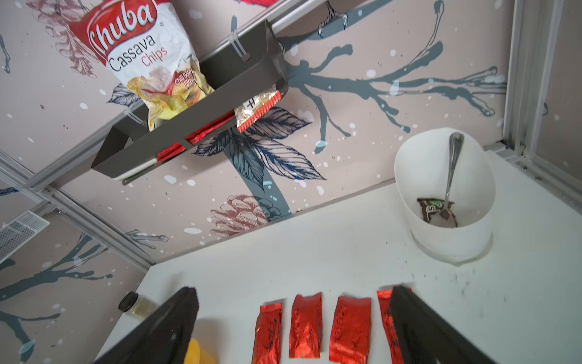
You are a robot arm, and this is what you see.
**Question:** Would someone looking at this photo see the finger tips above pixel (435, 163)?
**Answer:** no

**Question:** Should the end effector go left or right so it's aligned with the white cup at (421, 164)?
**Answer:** right

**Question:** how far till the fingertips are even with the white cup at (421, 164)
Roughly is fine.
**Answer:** 10 in

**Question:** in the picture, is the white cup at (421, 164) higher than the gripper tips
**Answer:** yes

